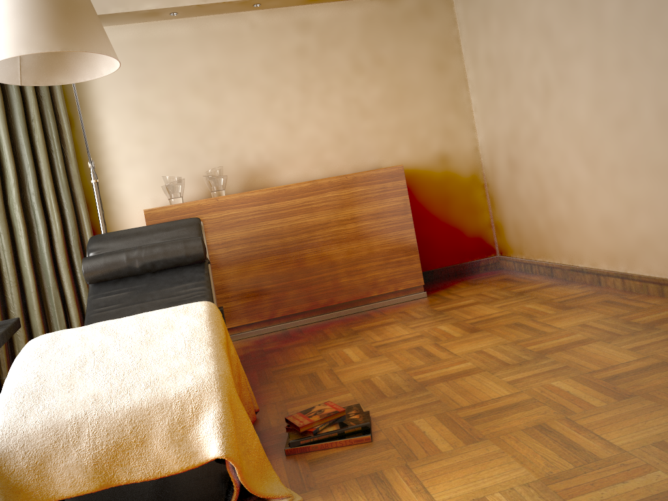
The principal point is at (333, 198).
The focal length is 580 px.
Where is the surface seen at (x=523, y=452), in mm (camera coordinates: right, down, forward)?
(522, 699, 1588)

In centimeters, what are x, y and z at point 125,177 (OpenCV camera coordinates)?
(-140, -14, 387)

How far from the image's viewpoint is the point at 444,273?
170 inches

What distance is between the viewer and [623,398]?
1.81 meters

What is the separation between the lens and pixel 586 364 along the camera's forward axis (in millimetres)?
2149

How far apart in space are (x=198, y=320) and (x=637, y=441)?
50.5 inches

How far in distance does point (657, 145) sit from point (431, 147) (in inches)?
71.2

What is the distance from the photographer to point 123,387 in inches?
59.9

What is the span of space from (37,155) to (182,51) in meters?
1.18

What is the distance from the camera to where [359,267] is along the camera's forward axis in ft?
12.3

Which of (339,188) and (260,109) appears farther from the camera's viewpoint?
(260,109)

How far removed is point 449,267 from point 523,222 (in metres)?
0.67

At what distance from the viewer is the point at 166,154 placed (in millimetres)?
3931

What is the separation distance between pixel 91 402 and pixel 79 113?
6.41 feet

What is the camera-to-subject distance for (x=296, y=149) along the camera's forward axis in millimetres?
4124

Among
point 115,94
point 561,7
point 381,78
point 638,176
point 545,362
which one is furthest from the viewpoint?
point 381,78

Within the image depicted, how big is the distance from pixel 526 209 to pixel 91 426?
319cm

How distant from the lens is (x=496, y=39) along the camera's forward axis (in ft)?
12.9

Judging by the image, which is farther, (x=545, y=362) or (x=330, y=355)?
(x=330, y=355)

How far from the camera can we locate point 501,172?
417 centimetres

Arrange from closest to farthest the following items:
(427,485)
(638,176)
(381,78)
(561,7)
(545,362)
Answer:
(427,485), (545,362), (638,176), (561,7), (381,78)

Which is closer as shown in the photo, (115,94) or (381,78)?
(115,94)

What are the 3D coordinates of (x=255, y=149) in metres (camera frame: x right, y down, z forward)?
(-0.55, -0.35, 4.06)
